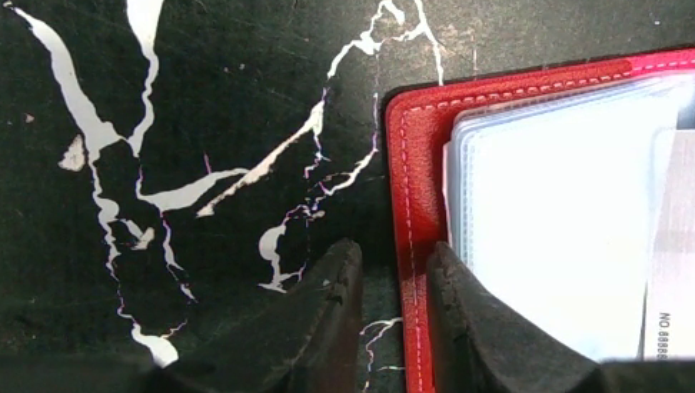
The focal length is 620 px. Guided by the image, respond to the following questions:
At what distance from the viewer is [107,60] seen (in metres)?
0.12

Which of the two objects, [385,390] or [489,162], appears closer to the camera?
[489,162]

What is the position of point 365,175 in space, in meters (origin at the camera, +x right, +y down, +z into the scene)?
(0.004, -0.005, 0.140)

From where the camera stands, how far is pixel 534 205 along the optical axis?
140 millimetres

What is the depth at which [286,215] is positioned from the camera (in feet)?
0.47

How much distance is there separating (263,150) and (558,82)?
2.62 inches

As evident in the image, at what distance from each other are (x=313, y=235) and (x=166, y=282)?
0.04 metres

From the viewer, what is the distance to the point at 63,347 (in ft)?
0.49

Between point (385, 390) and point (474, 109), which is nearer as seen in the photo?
point (474, 109)

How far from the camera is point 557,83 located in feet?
0.44

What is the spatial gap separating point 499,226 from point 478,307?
0.05 metres

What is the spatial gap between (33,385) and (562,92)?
0.12 metres

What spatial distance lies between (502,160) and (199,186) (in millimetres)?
66

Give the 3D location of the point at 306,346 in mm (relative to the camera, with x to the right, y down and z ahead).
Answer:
(-5, 20, 84)

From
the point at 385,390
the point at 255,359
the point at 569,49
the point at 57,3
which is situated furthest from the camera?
the point at 385,390

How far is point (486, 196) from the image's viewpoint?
137 millimetres

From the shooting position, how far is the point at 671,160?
0.14m

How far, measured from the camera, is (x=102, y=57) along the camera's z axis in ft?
0.38

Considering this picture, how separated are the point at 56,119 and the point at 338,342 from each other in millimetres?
68

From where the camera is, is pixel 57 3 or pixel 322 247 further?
pixel 322 247

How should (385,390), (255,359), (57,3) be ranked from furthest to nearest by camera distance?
(385,390), (57,3), (255,359)

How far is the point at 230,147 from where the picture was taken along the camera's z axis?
0.13m

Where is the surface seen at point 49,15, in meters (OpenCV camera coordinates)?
(-0.052, -0.032, 0.112)
